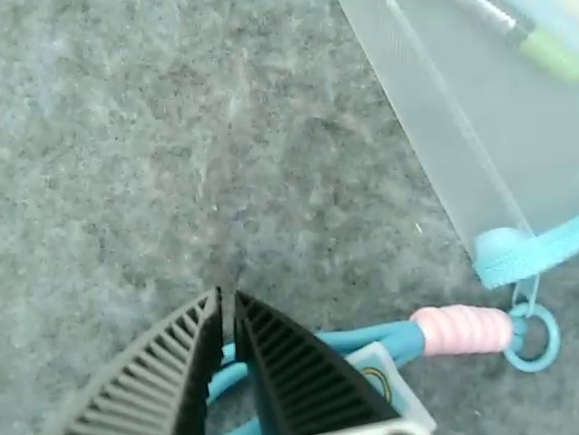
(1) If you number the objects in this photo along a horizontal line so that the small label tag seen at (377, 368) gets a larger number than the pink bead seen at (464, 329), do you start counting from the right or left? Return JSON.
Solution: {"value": "right"}
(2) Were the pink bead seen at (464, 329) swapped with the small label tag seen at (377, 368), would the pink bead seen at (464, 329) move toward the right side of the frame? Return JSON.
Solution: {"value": "no"}
